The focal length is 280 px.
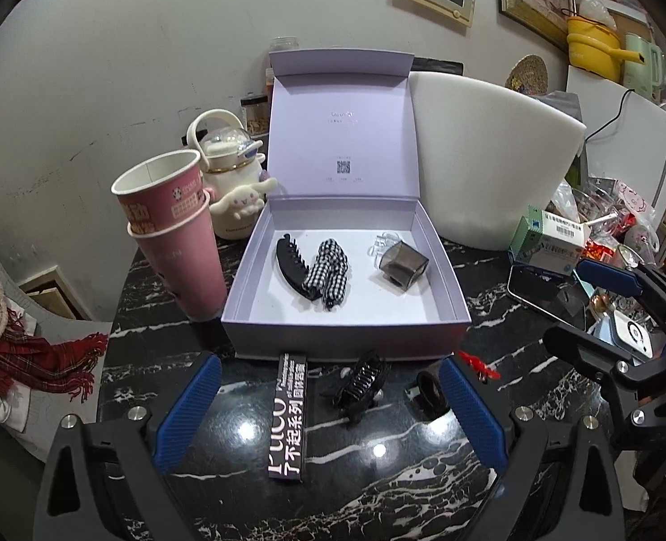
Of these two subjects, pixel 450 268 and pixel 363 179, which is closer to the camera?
pixel 450 268

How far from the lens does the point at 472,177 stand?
33.8 cm

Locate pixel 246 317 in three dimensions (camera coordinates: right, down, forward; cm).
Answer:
(-9.3, 5.0, 28.5)

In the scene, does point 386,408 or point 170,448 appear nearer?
point 170,448

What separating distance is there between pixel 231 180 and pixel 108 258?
564 millimetres

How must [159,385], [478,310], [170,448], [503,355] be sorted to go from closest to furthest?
[170,448] → [159,385] → [503,355] → [478,310]

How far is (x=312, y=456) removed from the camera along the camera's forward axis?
189 mm

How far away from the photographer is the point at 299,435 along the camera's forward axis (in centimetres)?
18.5

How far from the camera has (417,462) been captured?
0.591 ft

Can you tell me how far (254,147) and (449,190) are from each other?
0.917ft

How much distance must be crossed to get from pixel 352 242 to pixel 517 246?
25.4 cm

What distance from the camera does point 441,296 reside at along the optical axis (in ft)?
0.954

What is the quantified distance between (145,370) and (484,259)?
1.555 ft

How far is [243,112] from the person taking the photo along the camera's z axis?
47.1 centimetres

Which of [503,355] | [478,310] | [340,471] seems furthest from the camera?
[478,310]

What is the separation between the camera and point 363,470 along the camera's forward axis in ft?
0.584

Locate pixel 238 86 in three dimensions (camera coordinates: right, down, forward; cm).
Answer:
(-19.6, -38.8, 45.8)

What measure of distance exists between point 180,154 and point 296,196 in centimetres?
18.7

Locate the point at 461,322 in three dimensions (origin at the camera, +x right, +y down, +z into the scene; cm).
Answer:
(11.2, 4.5, 22.0)

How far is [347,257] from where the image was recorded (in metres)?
0.369

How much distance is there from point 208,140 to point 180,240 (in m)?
0.190

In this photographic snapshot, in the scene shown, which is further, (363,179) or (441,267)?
(363,179)

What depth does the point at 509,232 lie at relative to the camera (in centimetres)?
36.2
